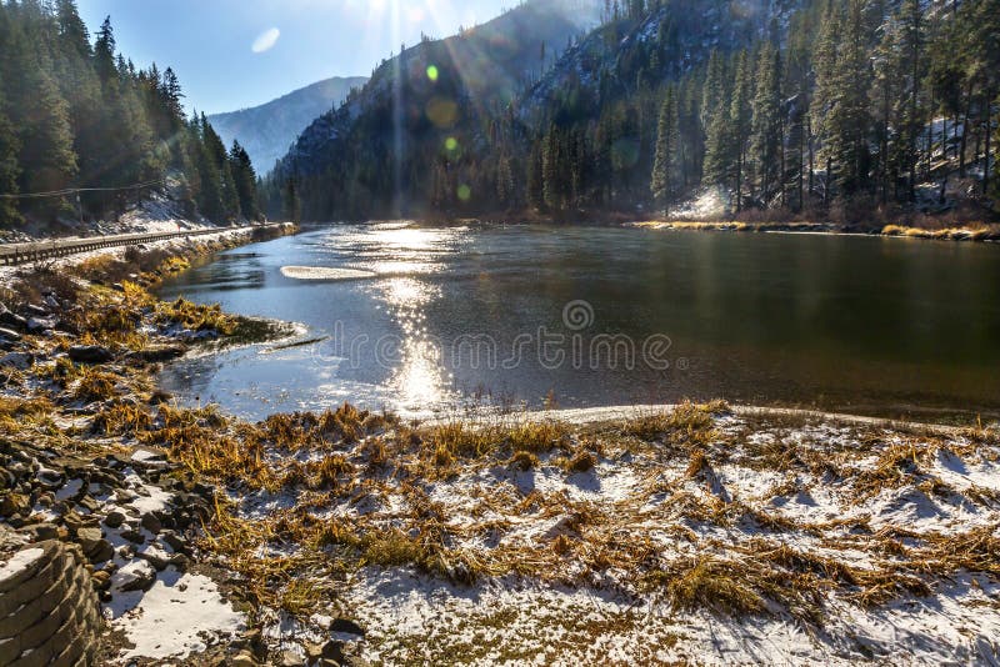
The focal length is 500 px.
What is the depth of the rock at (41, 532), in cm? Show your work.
Opposite edges: (27, 532), (60, 529)
Real span ≈ 34.1 cm
Span in pixels = √((60 - 27)² + (532 - 529)²) = 33 px
Depth = focal length × real span / span in pixels = 500 × 34.1 / 33 = 516.7 cm
